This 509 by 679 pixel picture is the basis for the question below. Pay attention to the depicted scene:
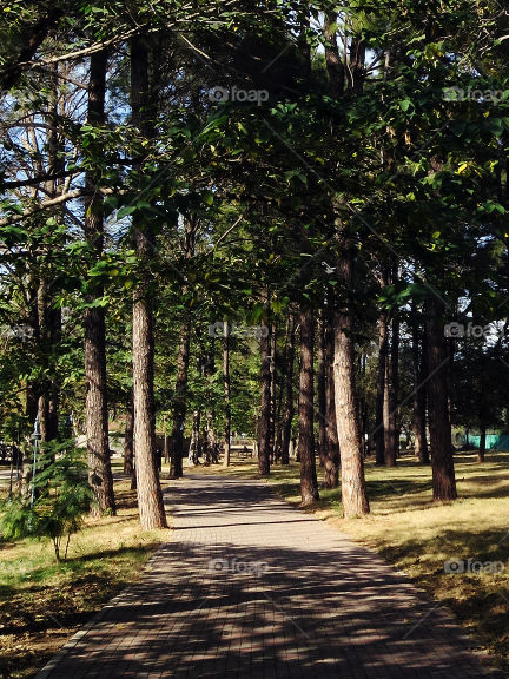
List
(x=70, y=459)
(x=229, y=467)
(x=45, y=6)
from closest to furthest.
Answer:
(x=45, y=6) < (x=70, y=459) < (x=229, y=467)

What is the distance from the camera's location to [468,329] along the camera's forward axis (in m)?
14.7

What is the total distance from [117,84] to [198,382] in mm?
17011

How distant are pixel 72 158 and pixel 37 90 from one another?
126 inches

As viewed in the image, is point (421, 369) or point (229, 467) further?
point (229, 467)

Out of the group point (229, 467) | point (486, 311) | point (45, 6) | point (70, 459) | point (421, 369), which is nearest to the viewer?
point (486, 311)

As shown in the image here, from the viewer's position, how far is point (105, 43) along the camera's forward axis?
9617 millimetres

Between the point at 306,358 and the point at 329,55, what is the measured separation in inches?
437

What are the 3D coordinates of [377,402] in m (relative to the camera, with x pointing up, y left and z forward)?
(-3.13, -6.20, 53.65)

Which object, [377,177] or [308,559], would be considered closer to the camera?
[377,177]

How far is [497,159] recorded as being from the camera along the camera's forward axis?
29.0 ft

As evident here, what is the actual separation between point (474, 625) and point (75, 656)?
4274mm

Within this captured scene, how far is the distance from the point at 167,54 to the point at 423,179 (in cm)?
1198

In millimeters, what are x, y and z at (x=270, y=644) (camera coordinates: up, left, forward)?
(-3094, -155, 10979)

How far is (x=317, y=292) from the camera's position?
921cm

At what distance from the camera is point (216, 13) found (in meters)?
9.69

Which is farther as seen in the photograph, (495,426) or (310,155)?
(495,426)

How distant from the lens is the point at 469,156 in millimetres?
8842

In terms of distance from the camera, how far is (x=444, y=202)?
817 cm

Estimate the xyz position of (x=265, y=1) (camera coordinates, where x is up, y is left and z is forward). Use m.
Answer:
(3.20, -0.11, 9.72)

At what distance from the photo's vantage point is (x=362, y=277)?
24.3m

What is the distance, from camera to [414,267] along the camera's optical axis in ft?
29.5

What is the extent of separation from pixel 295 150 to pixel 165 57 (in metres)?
12.0
